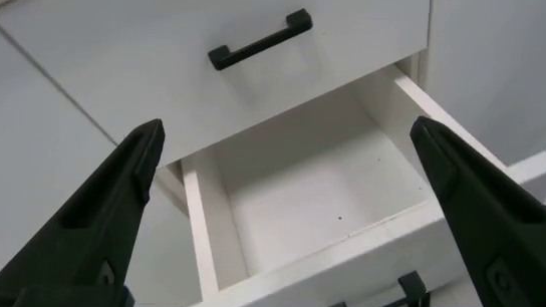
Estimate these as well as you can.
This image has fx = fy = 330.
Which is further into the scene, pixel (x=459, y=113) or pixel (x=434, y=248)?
pixel (x=459, y=113)
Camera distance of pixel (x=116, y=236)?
approximately 8.4 cm
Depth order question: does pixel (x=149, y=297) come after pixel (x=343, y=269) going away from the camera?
yep
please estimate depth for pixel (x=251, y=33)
approximately 32.2 cm
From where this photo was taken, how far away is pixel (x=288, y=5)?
approximately 31.5 cm
